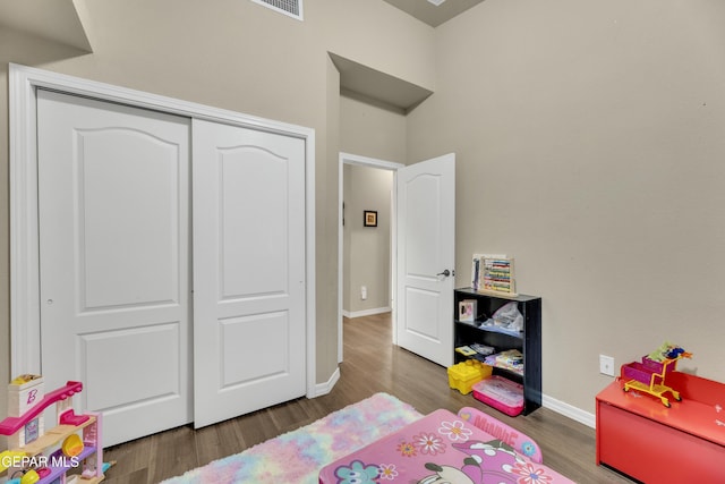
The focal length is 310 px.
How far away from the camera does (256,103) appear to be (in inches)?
85.7

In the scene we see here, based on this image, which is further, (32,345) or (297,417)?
(297,417)

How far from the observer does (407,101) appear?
11.0 ft

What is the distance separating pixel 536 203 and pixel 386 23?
209 cm

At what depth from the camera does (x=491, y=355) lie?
8.44ft

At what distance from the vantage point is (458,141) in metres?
2.96

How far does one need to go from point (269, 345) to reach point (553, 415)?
214 centimetres

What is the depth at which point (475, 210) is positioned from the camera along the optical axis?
2844mm

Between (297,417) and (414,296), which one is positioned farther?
(414,296)

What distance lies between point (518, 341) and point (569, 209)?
1148 millimetres

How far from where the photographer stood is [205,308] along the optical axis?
203 cm

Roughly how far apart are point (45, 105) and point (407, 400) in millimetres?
2940

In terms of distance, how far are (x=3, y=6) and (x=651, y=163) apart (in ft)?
11.3

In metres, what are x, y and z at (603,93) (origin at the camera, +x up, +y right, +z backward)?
(0.99, 1.60, -2.03)

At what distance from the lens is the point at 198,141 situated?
78.6 inches

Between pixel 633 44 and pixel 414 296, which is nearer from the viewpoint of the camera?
pixel 633 44

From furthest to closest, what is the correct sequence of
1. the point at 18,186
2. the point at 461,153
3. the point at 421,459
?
the point at 461,153
the point at 18,186
the point at 421,459

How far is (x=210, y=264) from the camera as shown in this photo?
2.04m

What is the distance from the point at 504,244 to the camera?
2605 millimetres

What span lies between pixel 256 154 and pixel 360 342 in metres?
2.46

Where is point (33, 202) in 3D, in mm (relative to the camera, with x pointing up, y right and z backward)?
(208, -1728, -1604)

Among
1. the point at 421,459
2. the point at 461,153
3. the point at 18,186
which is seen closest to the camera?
the point at 421,459

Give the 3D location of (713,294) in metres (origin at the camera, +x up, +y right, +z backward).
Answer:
(-0.28, 1.89, -1.65)
